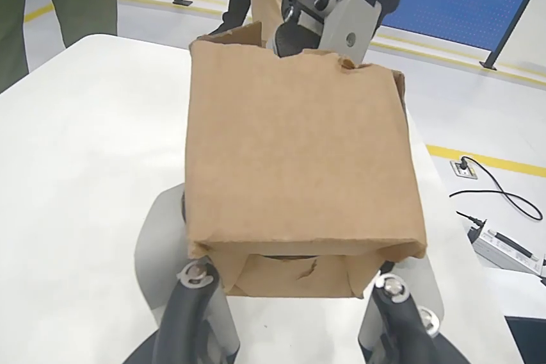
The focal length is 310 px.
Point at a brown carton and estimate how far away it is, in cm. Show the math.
Location: (301, 182)
Edges: (185, 160), (411, 160)
Apparent span = 411 − 185 = 226 px
True span ≈ 7.3 cm
Distance from the camera = focal length × true span ÷ apparent span = 310 × 7.3 ÷ 226 = 10.0 cm
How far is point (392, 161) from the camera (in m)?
0.101
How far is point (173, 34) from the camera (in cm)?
214.8
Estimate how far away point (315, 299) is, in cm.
26.5
